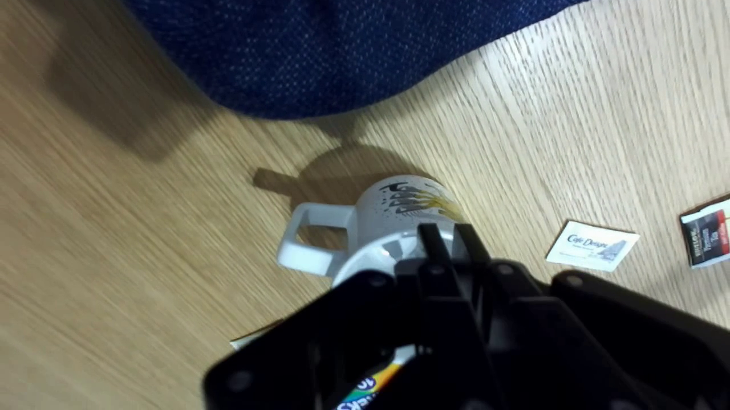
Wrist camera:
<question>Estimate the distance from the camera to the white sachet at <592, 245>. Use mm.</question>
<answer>314 millimeters</answer>
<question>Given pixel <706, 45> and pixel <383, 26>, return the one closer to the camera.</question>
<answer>Pixel <383, 26></answer>
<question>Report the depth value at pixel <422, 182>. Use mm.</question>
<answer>266 millimeters</answer>
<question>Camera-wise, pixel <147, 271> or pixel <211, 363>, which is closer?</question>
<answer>Pixel <147, 271></answer>
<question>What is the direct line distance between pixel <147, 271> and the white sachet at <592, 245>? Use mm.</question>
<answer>340 millimeters</answer>
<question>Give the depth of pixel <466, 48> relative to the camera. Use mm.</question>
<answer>227 millimeters</answer>
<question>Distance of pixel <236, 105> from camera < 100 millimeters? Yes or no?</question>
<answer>No</answer>
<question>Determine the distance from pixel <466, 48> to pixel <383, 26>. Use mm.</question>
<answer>53 millimeters</answer>
